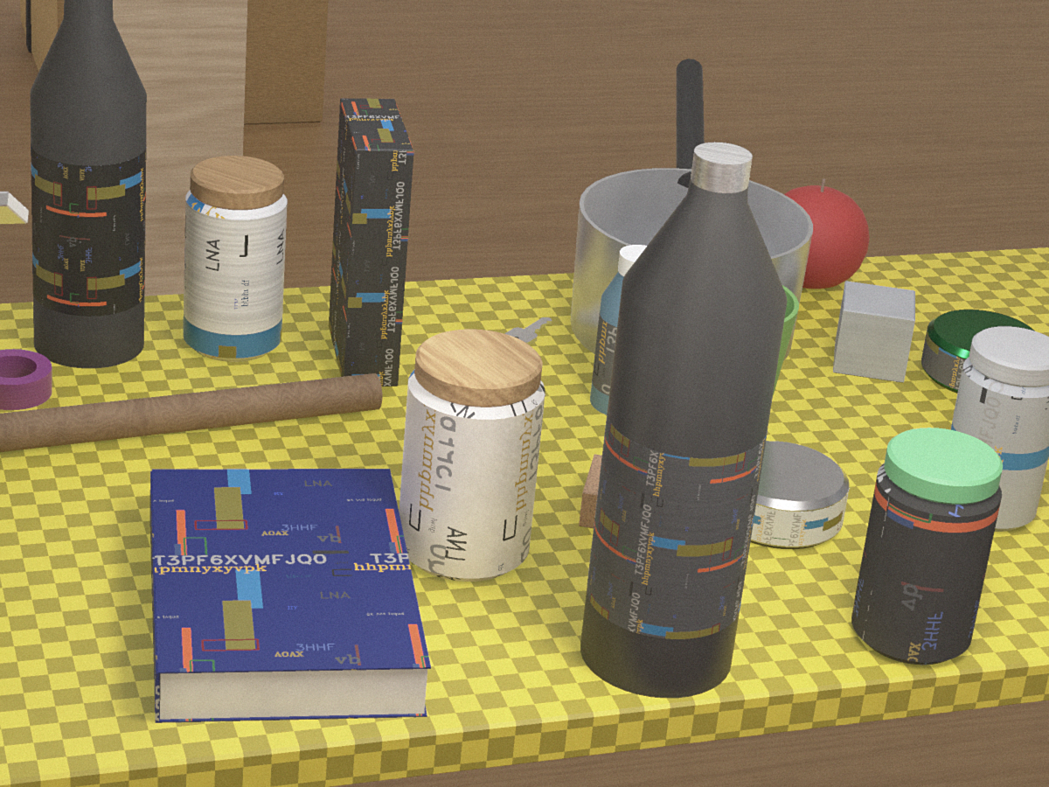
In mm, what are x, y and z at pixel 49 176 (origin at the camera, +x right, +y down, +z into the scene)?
(-313, -143, 1523)

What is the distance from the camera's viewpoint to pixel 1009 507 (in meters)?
1.478

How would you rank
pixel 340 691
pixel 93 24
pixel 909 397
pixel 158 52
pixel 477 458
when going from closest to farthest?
pixel 340 691 → pixel 477 458 → pixel 93 24 → pixel 909 397 → pixel 158 52

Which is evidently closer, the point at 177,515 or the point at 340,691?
the point at 340,691

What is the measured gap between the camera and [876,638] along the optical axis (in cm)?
134.5

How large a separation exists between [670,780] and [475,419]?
119.6 cm

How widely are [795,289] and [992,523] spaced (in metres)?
0.380

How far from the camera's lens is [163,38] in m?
2.653

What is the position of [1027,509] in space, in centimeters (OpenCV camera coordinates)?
(32.4, 7.5, 148.6)

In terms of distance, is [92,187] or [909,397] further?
[909,397]

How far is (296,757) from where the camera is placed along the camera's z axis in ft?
4.033

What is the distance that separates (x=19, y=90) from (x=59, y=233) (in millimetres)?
2593

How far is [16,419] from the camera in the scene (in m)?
1.463

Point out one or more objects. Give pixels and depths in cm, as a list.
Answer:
- bottle (684, 441): 121.9 cm

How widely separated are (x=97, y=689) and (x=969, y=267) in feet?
2.917

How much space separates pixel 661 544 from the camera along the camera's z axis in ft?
4.101

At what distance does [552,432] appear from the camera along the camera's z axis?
1.560m

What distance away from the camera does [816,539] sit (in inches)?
57.04
